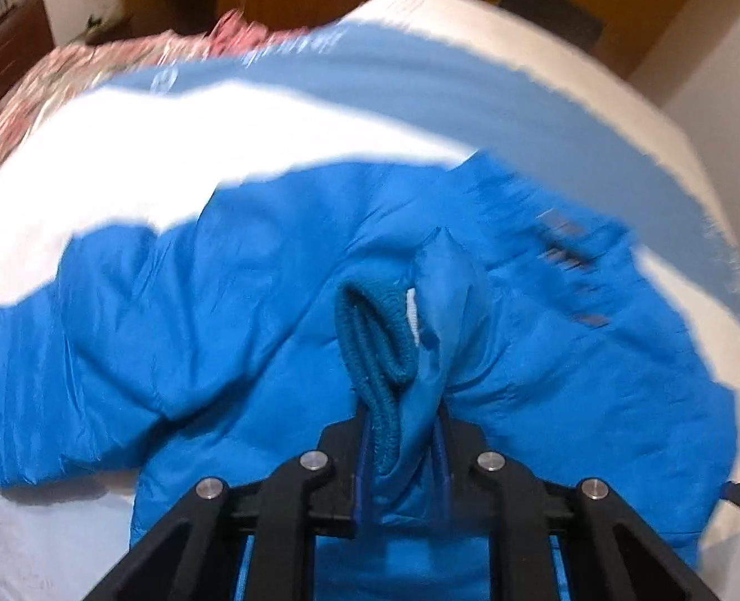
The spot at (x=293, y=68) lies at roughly 31 cm from the camera.
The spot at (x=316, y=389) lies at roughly 15 cm from the camera.
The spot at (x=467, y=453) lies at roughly 8 cm from the camera.
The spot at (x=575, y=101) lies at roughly 43 cm from the camera.
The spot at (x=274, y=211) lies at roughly 19 cm from the camera.
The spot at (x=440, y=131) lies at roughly 31 cm from the camera.
